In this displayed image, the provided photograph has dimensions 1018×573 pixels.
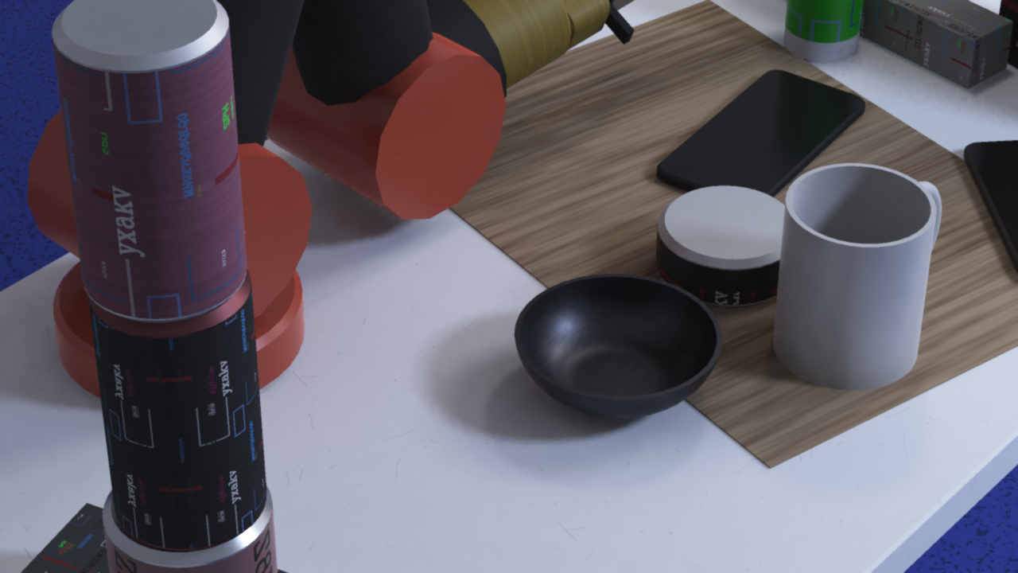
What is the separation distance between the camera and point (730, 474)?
1270 mm

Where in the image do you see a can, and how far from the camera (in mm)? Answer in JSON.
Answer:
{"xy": [183, 423], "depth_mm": 960}

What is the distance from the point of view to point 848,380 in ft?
4.342

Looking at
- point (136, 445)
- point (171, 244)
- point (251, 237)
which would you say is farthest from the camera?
point (251, 237)

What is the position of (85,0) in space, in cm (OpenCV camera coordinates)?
(-16.1, -10.8, 89.5)

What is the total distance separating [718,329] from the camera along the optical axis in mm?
1315

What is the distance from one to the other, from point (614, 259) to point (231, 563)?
0.474 m

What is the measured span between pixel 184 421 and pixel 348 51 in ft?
1.428

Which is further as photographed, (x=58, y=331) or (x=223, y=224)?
(x=58, y=331)

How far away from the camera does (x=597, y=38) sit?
5.400 ft

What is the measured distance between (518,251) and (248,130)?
23.0 cm

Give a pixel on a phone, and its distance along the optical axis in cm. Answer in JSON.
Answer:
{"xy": [763, 135], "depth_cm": 152.7}

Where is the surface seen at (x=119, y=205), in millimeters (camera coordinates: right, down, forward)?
(-148, -31, 898)

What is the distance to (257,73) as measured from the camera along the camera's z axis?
4.116 ft

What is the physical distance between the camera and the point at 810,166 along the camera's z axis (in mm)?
1513

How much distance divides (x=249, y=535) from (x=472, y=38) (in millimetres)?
492

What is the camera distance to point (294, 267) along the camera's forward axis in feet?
4.323

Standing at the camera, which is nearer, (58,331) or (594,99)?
(58,331)

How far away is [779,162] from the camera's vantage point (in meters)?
1.502
